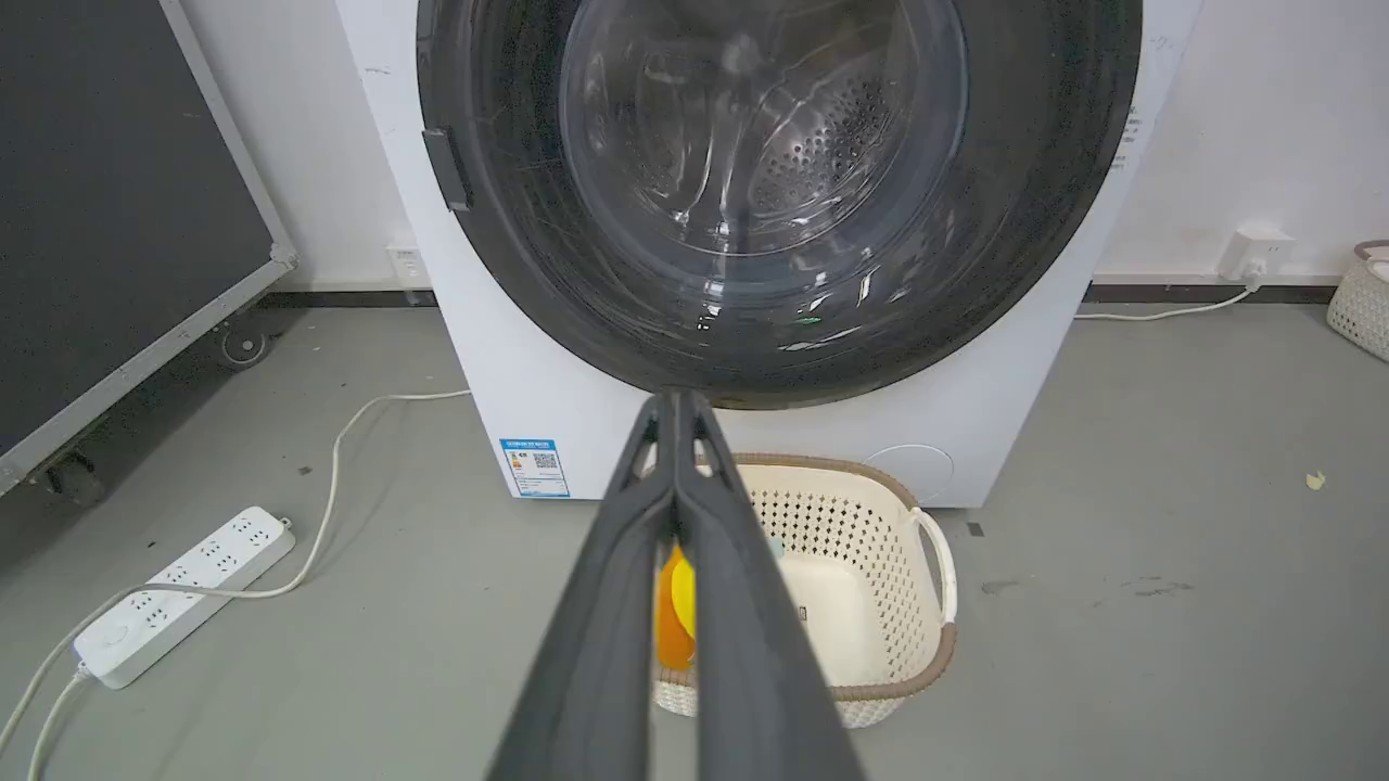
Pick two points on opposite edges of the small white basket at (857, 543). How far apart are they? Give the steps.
Physical size: about 23.2 cm
Edge pixels: (823, 459), (918, 691)
Apparent size = sqrt((918 - 823)^2 + (691 - 459)^2) = 251 px
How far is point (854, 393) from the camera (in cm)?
49.2
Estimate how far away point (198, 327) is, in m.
0.91
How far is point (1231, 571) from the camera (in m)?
0.59
